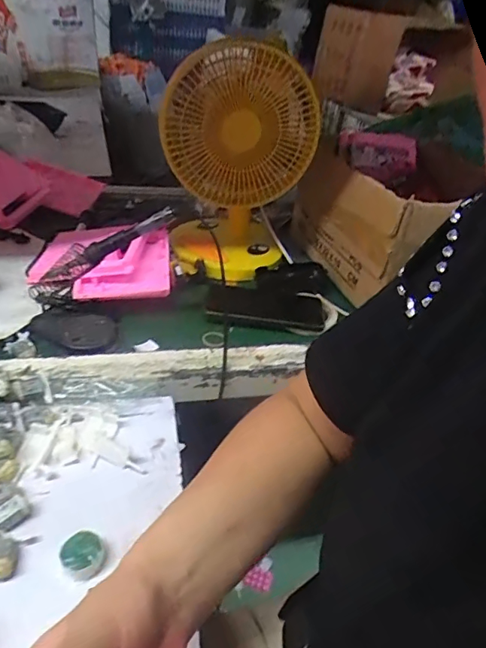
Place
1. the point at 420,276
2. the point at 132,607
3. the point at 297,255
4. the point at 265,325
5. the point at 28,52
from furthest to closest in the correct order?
the point at 28,52
the point at 297,255
the point at 265,325
the point at 420,276
the point at 132,607

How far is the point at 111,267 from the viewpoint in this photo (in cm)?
68.4

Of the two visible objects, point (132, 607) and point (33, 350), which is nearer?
point (132, 607)

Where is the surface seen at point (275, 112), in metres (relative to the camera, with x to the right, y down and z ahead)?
(0.045, -0.289, 0.669)

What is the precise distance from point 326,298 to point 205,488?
1.492 ft

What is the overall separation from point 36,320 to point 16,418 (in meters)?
0.175

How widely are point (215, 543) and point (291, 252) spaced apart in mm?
636

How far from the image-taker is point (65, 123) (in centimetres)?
129.6

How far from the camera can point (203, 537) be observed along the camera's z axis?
0.304 metres

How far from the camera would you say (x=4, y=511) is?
41.1cm

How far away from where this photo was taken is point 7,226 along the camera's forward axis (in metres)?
0.843

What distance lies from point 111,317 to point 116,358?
87 millimetres

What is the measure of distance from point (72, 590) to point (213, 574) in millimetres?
151

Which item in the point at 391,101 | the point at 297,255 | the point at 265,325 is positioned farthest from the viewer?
the point at 391,101

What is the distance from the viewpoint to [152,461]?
1.568 ft

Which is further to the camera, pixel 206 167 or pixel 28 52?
pixel 28 52

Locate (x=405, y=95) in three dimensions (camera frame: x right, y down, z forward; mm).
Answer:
(618, -873, 1864)

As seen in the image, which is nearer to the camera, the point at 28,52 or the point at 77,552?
the point at 77,552

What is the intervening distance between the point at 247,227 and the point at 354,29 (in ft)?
4.299

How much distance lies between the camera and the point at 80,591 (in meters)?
0.380

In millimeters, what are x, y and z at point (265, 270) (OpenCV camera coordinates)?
(35, -85, 769)

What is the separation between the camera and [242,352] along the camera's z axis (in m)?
0.609

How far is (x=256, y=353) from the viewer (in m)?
0.612
